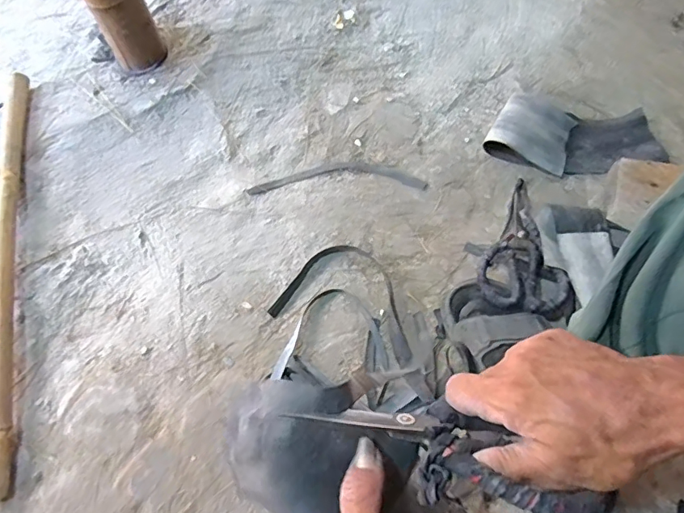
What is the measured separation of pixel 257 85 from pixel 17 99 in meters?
0.406

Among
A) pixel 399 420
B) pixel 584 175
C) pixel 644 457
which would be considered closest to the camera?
pixel 644 457

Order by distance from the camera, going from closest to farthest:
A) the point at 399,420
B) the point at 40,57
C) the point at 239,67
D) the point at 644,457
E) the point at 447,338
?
1. the point at 644,457
2. the point at 399,420
3. the point at 447,338
4. the point at 239,67
5. the point at 40,57

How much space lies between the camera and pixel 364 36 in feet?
2.961

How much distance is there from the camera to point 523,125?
28.96 inches

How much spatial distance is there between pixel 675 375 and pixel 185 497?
0.544m

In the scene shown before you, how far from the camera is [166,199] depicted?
0.791 meters

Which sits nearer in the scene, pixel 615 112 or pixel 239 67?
pixel 615 112

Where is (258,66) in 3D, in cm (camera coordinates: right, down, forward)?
(-14.5, -32.9, 87.6)

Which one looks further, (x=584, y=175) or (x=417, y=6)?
(x=417, y=6)

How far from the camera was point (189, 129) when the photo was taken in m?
0.838

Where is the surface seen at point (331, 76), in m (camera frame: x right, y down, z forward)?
(-0.019, -0.311, 0.875)

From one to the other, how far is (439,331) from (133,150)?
0.567m

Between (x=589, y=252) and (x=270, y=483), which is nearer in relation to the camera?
(x=270, y=483)

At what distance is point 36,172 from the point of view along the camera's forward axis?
82.5cm

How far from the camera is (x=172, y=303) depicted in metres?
0.715

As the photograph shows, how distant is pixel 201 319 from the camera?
70.0 cm

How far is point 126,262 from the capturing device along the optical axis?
0.760 m

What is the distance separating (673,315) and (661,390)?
0.144m

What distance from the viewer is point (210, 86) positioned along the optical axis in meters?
0.858

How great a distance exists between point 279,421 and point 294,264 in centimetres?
40.8

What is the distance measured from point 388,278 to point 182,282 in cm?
29.6

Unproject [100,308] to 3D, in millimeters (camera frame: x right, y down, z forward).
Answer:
(-354, 76, 741)
